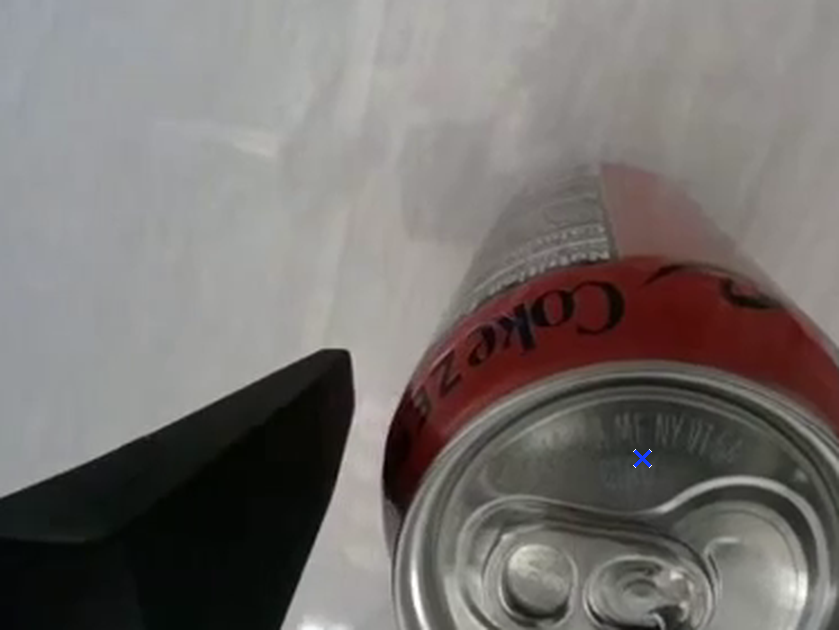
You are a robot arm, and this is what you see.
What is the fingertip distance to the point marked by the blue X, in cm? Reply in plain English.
About 2.8 cm.
